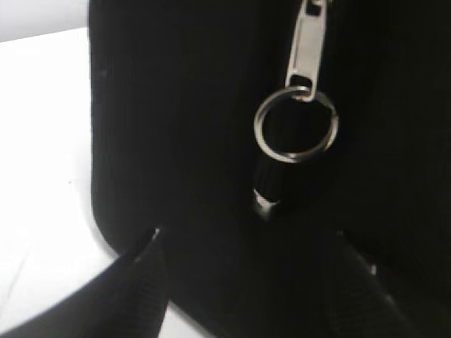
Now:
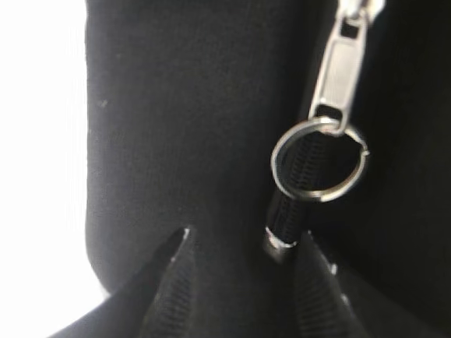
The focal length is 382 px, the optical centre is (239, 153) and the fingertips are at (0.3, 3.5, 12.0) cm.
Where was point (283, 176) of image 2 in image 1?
[266, 140]
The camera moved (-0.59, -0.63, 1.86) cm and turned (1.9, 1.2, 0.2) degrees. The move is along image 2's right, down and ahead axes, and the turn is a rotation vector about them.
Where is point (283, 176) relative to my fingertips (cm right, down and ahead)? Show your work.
In image 1: (266, 140)
Lens distortion: small
With the camera's turn undone = (266, 140) rotated by (-1.9, -1.2, -0.2) degrees = (258, 153)
Parallax in x = 258 − 283 = -25 px
Pixels from centre = 258 − 239 = 19 px
Depth = (focal length × move right − pixels from centre × move ahead) ÷ parallax = (382 × (-0.59) − 19 × 1.86) ÷ (-25) = (-225.38 − 35.34) ÷ (-25) = -260.72 ÷ (-25) = 10.4 cm
Right of the camera = (x − centre x) × depth ÷ focal length = (283 − 239) × 10.4 ÷ 382 = 1.2 cm
Down from the camera = (y − centre y) × depth ÷ focal length = (176 − 153) × 10.4 ÷ 382 = 0.6 cm
Offset = (right, down, depth) − fingertips = (1.2, 0.6, 10.4) − (0.3, 3.5, 12.0) = (0.9, -2.9, -1.6) cm
Between the fingers? no
